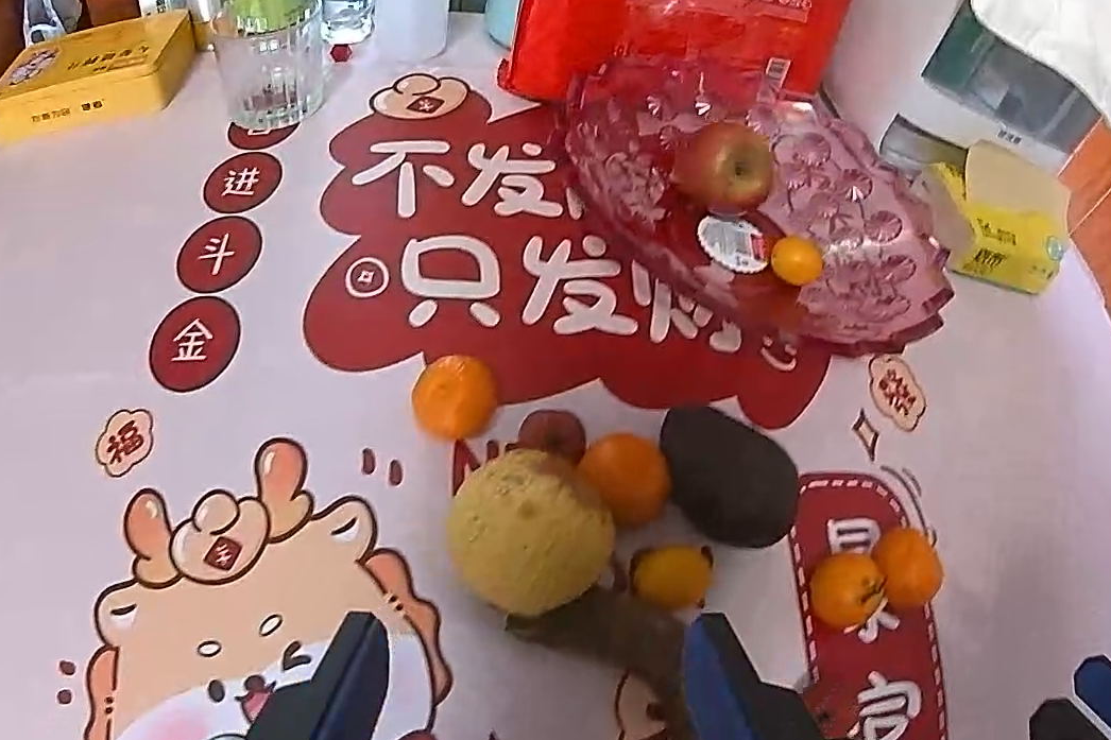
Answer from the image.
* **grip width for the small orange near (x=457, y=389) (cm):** 4
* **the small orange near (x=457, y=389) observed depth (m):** 0.30
